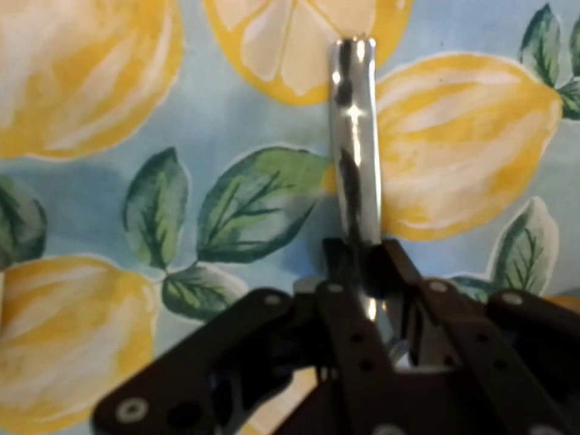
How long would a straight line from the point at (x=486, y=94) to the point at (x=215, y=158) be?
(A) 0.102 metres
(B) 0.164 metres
A
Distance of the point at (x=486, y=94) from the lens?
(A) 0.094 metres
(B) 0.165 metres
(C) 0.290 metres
B
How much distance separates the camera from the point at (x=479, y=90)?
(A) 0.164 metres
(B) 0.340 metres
A
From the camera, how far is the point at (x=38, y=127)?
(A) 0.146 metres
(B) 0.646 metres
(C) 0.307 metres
A
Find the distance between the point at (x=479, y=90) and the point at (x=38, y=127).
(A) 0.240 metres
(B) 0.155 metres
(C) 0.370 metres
B
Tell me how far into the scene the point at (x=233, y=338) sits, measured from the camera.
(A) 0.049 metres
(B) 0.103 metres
B
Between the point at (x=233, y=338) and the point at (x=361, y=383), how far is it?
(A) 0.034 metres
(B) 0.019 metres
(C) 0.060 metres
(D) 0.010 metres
A
